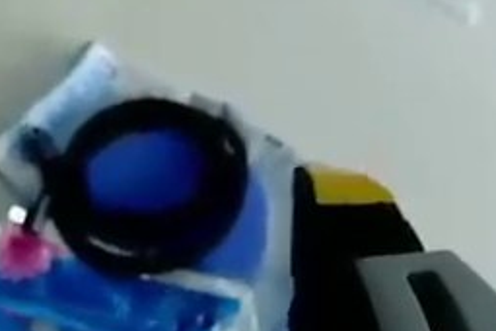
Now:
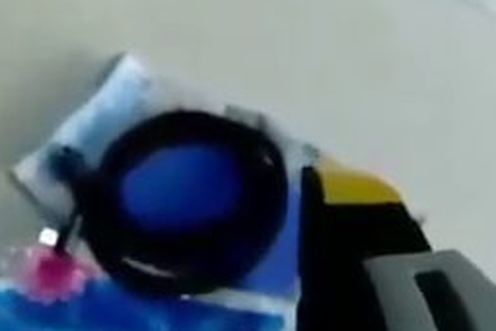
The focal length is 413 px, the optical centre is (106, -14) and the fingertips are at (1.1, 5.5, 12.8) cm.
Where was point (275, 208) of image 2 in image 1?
[235, 195]
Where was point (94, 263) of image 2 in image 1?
[60, 242]
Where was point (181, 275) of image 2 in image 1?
[143, 255]
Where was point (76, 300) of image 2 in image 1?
[43, 277]
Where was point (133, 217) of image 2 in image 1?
[98, 198]
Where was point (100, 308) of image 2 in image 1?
[66, 285]
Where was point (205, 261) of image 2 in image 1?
[165, 243]
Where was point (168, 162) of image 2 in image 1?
[134, 146]
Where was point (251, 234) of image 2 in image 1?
[211, 219]
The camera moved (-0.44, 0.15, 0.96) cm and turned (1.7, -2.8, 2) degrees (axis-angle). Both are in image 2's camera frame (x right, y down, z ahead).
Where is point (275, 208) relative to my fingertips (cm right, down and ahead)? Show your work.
In image 1: (235, 195)
Lens distortion: too large to triangulate
Estimated depth ~ 17.0 cm
Right of the camera ~ 8.3 cm
Down from the camera ~ 10.9 cm
Offset = (right, down, depth) - fingertips = (8.3, 10.9, 17.0) - (1.1, 5.5, 12.8) = (7.2, 5.4, 4.2) cm
If I closed now, would that point be between the fingertips? no
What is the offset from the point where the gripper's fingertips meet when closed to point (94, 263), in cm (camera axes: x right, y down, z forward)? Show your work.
In image 1: (60, 242)
Lens distortion: too large to triangulate
Estimated depth ~ 16.7 cm
Right of the camera ~ -0.6 cm
Down from the camera ~ 13.4 cm
Offset = (right, down, depth) - fingertips = (-0.6, 13.4, 16.7) - (1.1, 5.5, 12.8) = (-1.7, 7.9, 3.9) cm
If I closed now, would that point be between the fingertips? no
